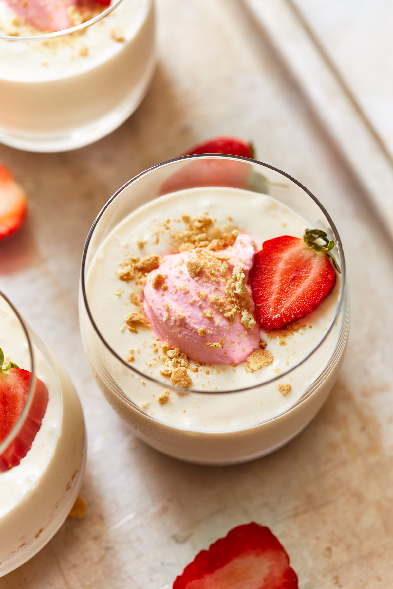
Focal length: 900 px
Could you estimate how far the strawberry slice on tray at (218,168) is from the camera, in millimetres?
308mm, roughly.
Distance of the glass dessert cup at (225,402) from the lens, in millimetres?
263mm or so.
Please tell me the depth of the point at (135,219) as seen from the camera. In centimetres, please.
The depth is 30.1cm.
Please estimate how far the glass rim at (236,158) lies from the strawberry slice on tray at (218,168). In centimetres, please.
Around 2.1cm.
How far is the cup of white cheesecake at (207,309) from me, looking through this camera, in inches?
Depth: 10.9in.
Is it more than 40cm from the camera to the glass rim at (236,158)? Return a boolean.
False
